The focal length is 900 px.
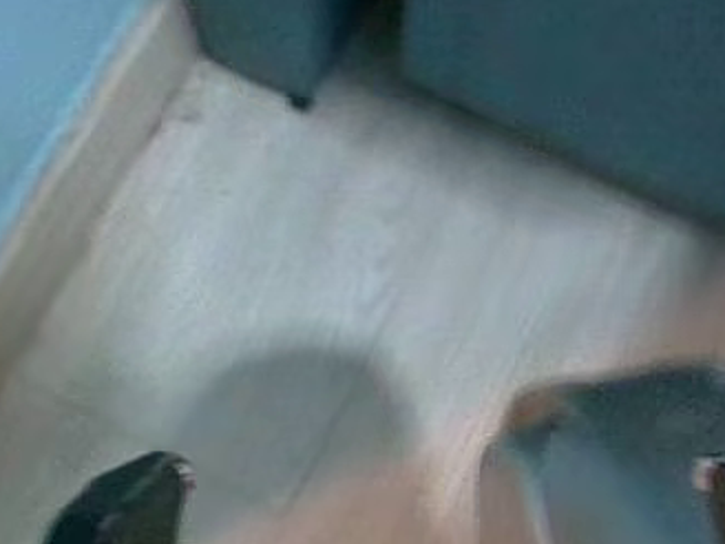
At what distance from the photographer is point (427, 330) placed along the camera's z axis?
533mm

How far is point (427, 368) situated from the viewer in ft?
1.727

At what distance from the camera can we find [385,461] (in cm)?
51.0

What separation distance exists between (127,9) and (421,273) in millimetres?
225

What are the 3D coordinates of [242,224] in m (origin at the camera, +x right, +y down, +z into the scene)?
(-0.073, -0.028, 0.556)

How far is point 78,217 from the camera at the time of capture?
0.542m

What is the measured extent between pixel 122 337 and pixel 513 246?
0.239 m

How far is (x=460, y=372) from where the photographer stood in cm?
52.5

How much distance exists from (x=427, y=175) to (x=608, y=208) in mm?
112

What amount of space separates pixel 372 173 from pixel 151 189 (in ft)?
0.441

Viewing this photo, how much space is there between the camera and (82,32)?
49.3 cm

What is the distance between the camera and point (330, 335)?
1.753 feet

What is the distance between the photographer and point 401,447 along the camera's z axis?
51.2 cm

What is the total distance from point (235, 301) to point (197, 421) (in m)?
0.075

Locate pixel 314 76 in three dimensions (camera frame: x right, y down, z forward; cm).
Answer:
(-2.9, -11.8, 56.0)

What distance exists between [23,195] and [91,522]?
1.502ft

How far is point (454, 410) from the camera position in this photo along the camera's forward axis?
51.9 cm

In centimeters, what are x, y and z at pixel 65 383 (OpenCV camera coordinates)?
(-17.1, 6.5, 51.9)
